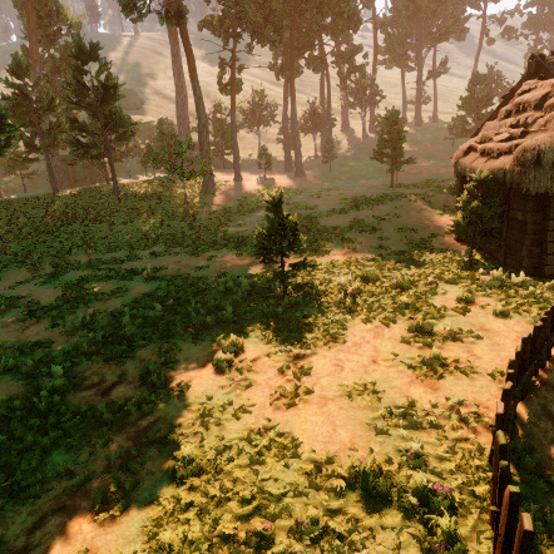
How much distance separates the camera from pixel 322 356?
971 centimetres

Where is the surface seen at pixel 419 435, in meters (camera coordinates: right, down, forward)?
(2.32, 2.62, 6.93)

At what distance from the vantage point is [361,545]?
5.05 m

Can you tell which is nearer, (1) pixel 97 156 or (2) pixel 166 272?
(2) pixel 166 272

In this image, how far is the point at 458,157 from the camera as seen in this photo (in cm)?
1777

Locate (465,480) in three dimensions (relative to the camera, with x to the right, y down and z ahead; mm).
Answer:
(2643, 2891, 6018)

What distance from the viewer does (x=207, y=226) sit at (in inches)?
1060

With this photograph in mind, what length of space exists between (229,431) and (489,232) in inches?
518

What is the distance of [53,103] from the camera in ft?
106

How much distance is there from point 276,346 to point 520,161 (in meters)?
9.85

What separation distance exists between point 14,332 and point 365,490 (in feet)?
39.5

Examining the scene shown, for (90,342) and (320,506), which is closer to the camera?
(320,506)

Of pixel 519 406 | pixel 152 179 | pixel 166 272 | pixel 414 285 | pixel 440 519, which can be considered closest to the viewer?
pixel 440 519

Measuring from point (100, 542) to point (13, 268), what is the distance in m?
19.1

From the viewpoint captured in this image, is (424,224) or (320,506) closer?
(320,506)

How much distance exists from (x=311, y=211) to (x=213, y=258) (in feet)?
33.1

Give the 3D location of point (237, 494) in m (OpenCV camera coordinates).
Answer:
(-0.59, 3.13, 5.79)

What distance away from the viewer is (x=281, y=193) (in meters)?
12.4

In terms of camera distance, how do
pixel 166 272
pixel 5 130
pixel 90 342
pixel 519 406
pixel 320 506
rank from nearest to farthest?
pixel 320 506, pixel 519 406, pixel 90 342, pixel 166 272, pixel 5 130

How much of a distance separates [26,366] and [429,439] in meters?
9.64

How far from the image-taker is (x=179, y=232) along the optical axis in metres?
25.6

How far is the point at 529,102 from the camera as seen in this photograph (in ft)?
49.2

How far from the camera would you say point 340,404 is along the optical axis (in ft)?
25.4
